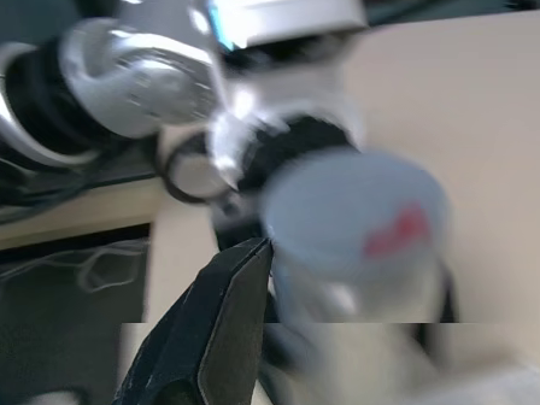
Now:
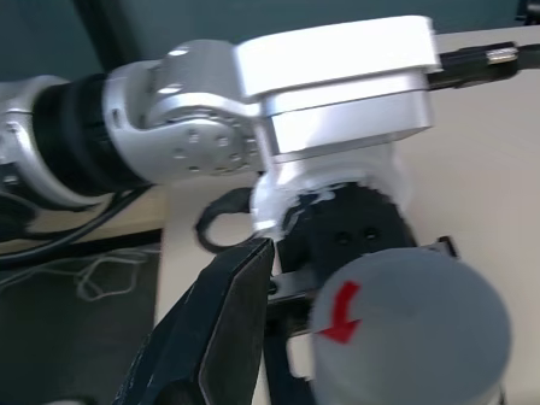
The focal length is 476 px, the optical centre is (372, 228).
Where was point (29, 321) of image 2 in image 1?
[30, 312]
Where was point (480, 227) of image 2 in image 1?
[459, 199]
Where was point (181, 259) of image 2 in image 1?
[165, 234]
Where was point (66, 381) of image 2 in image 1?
[67, 370]
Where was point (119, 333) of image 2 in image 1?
[119, 323]
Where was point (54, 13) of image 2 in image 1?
[50, 9]
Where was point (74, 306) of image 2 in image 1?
[74, 298]
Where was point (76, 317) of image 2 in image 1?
[76, 308]
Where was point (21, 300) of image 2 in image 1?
[22, 292]
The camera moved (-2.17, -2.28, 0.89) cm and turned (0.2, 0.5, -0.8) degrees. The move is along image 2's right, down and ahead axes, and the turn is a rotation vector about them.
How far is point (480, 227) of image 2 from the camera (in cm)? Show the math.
In image 1: (459, 199)
Lens distortion: small
Without the rotation = (459, 199) rotated by (-0.2, -0.5, 0.8) degrees = (455, 202)
Disparity in x = 455 - 480 = -25 px
Pixels from centre = 455 - 372 = 83 px
Depth = (focal length · move right - pixels from centre · move ahead) / disparity = (476 · (-2.17) - 83 · 0.89) / (-25) = (-1032.92 - 73.87) / (-25) = -1106.79 / (-25) = 44.3 cm
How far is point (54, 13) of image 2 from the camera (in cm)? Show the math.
In image 1: (50, 9)
Lens distortion: small
Without the rotation = (50, 9) rotated by (-0.2, -0.5, 0.8) degrees = (48, 5)
Disparity in y = 5 - 13 = -8 px, too small to triangulate
Depth by eye ≈ 102.6 cm
